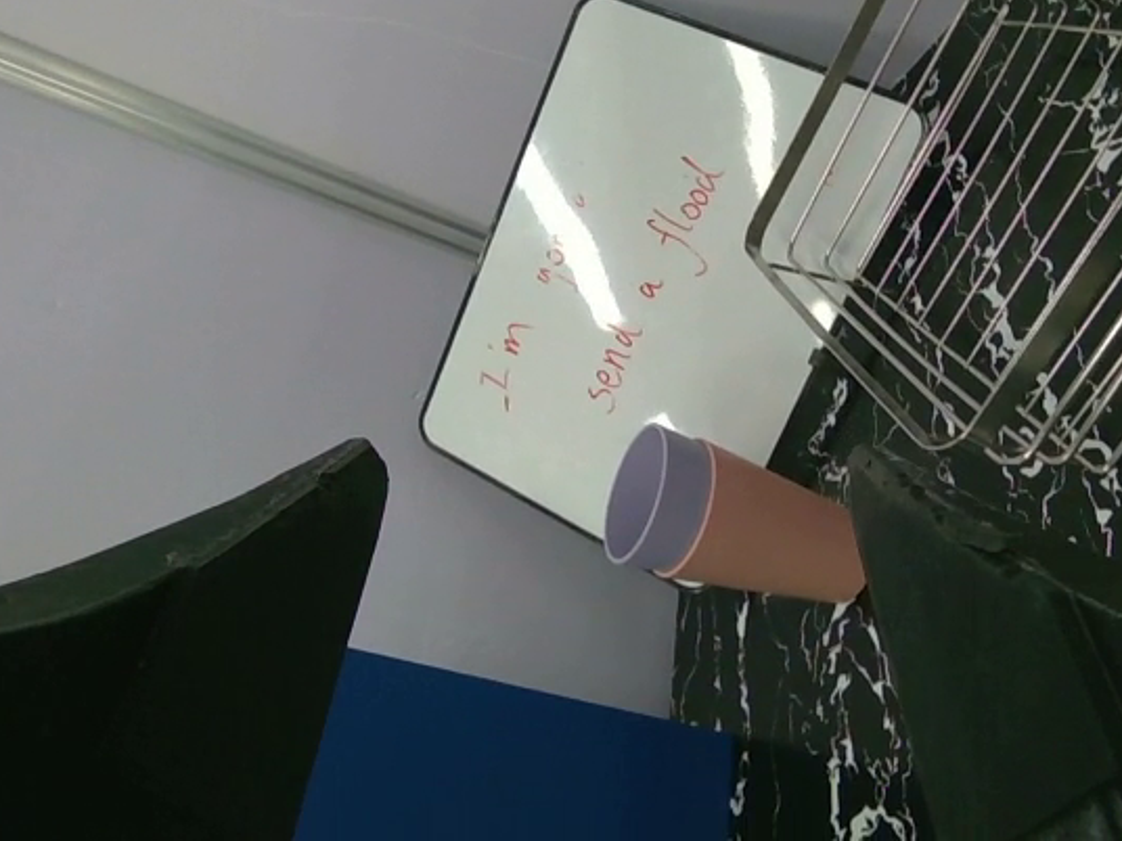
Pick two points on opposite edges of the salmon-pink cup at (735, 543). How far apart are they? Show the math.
True span ≈ 7.2 cm
Endpoints: (723, 584), (758, 468)
Span in pixels = sqrt((758 - 723)^2 + (584 - 468)^2) = 121 px
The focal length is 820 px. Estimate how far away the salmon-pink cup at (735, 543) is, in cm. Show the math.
Distance = focal length * true span / span in pixels = 820 * 7.2 / 121 = 48.8 cm
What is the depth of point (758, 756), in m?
0.557
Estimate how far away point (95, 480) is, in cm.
61.8
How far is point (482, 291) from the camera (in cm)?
70.6
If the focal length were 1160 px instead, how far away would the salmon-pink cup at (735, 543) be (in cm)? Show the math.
Distance = focal length * true span / span in pixels = 1160 * 7.2 / 121 = 69.0 cm
